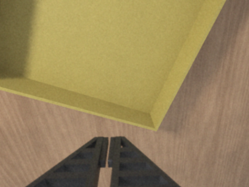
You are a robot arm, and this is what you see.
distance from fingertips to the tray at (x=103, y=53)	148 millimetres
